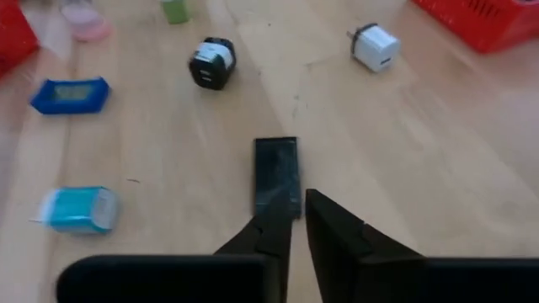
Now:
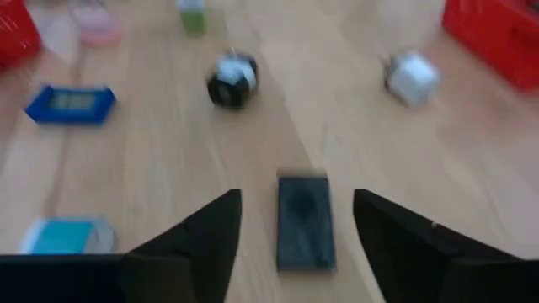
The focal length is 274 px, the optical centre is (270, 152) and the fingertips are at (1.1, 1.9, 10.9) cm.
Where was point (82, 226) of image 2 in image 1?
[89, 193]
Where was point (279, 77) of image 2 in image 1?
[255, 54]
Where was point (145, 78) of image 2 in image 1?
[135, 67]
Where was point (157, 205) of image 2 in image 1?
[151, 174]
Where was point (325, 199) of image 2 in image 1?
[293, 156]
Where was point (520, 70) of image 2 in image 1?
[479, 35]
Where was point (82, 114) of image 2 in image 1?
[81, 103]
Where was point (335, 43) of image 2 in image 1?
[307, 20]
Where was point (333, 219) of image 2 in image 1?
[302, 173]
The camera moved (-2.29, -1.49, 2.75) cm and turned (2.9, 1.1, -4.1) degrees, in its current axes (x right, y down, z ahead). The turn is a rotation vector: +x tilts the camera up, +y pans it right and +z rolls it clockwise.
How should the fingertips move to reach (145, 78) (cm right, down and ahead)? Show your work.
In image 1: (135, 67)
Lens distortion: small
With the camera's turn undone = (135, 67) rotated by (-2.9, -1.1, 4.1) degrees = (136, 72)
Parallax in x = 136 - 145 = -9 px, too small to triangulate
Depth ~ 27.0 cm
Right of the camera ~ -12.5 cm
Down from the camera ~ -7.4 cm
Offset = (right, down, depth) - fingertips = (-12.5, -7.4, 27.0) - (1.1, 1.9, 10.9) = (-13.6, -9.3, 16.1) cm
Between the fingers? no
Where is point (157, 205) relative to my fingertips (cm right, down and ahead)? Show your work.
In image 1: (151, 174)
Lens distortion: small
With the camera's turn undone = (151, 174) rotated by (-2.9, -1.1, 4.1) degrees = (142, 179)
Parallax in y = 179 - 205 = -26 px
Pixels from centre = 179 - 152 = 27 px
Depth = (focal length * move down - pixels from centre * move ahead) / parallax = (274 * (-1.49) - 27 * 2.75) / (-26) = (-408.26 - 74.25) / (-26) = -482.51 / (-26) = 18.6 cm
Right of the camera ~ -7.8 cm
Down from the camera ~ 3.6 cm
Offset = (right, down, depth) - fingertips = (-7.8, 3.6, 18.6) - (1.1, 1.9, 10.9) = (-8.9, 1.7, 7.7) cm
Between the fingers? no
